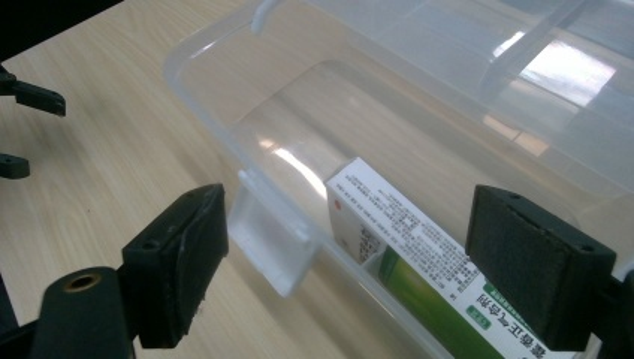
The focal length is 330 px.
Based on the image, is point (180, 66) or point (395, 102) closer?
point (180, 66)

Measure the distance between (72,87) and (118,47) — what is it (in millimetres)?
79

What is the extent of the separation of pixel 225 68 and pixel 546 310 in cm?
39.2

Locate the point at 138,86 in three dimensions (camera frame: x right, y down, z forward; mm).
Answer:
(-215, -112, 390)

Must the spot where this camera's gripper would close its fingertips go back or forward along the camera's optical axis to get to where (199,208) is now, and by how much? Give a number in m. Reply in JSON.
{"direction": "back", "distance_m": 0.030}

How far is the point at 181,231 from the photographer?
72 mm

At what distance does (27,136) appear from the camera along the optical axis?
36.8cm

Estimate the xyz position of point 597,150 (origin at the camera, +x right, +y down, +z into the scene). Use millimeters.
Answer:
(251, -26, 289)

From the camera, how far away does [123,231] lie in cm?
29.8

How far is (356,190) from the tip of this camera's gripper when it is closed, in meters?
0.075

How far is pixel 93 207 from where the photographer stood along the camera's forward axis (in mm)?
314

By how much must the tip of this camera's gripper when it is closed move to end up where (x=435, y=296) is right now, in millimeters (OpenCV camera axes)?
(50, 52, 48)

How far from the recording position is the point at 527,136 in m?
0.302

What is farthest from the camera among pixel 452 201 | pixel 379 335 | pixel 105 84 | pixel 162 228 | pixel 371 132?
pixel 105 84

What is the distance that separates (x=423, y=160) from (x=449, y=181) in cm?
3.0

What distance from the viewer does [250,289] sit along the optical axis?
0.858 feet

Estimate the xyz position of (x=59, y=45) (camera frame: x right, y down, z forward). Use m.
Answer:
(-0.354, -0.184, 0.443)

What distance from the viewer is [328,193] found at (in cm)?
19.9

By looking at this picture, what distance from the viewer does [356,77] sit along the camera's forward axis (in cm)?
35.9

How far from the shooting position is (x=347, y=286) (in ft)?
0.836

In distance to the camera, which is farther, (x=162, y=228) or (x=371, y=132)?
(x=371, y=132)

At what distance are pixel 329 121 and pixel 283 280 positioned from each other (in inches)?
7.08

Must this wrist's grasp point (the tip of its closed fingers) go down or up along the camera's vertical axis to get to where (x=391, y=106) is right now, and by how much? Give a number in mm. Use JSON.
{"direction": "up", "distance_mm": 81}

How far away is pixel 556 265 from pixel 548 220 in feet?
0.039

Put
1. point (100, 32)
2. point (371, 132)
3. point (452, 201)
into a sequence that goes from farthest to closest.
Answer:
1. point (100, 32)
2. point (371, 132)
3. point (452, 201)

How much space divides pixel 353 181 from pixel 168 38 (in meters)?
0.374

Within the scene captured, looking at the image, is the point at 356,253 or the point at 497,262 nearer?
the point at 497,262
